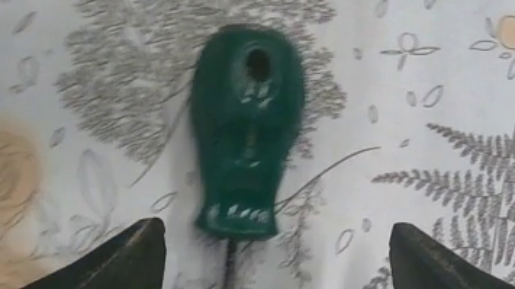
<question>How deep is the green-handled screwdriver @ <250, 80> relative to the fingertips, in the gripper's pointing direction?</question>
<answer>3.4cm</answer>
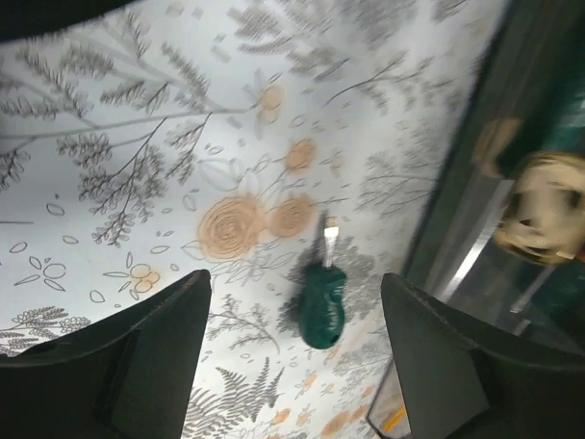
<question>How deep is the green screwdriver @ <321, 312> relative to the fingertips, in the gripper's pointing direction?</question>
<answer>3.9cm</answer>
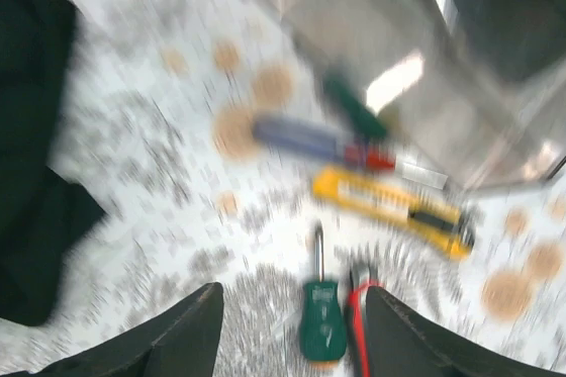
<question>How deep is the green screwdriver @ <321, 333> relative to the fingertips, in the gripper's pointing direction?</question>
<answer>4.4cm</answer>
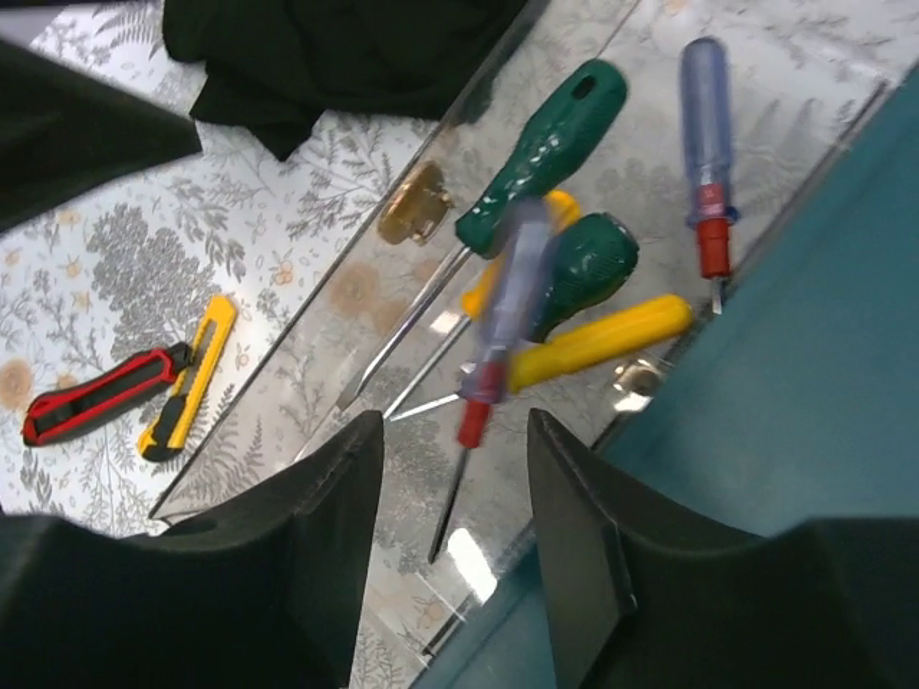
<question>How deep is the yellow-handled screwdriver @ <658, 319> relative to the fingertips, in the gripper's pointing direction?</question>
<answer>7.4cm</answer>
